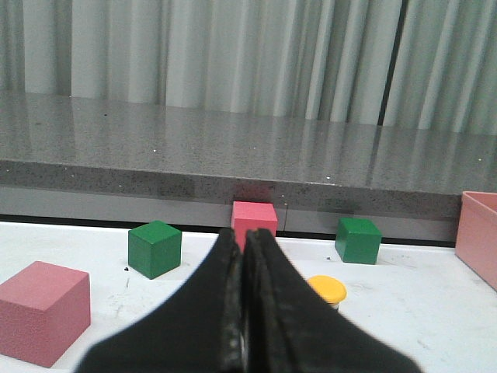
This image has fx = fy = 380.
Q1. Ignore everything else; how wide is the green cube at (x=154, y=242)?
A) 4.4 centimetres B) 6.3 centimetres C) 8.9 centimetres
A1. B

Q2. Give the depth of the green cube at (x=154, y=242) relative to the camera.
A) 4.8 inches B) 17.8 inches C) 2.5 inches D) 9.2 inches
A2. B

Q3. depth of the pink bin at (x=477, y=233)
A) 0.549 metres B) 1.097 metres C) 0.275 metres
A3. A

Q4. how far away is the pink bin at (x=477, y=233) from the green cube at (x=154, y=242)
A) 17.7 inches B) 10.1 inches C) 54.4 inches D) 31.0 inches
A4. A

